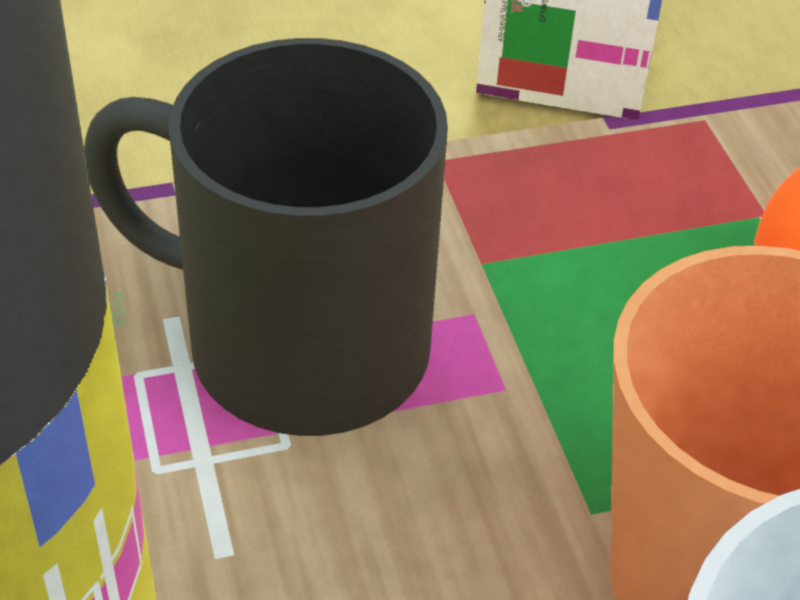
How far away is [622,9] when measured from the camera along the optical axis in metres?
0.50

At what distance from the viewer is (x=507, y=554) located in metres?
0.40

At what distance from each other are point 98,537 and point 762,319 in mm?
187

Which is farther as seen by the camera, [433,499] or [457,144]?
[457,144]

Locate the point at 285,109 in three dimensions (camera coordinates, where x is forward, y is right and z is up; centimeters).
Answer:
(42.8, -3.4, 5.7)

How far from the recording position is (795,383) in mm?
378

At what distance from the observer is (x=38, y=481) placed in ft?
0.77

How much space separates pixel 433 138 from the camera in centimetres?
39.9

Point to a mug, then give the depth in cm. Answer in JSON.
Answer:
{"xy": [288, 275], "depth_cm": 37.8}

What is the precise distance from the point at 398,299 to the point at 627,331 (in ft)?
0.27

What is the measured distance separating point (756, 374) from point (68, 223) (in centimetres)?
22.0

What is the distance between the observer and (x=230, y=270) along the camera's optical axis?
0.38m

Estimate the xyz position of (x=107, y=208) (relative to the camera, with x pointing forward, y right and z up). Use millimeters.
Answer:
(439, -89, 28)

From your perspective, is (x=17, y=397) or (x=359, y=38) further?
(x=359, y=38)

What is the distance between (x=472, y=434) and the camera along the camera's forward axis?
0.43 meters

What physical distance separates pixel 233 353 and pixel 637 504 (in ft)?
0.42

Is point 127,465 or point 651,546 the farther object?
point 651,546

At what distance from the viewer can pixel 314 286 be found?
0.38 metres
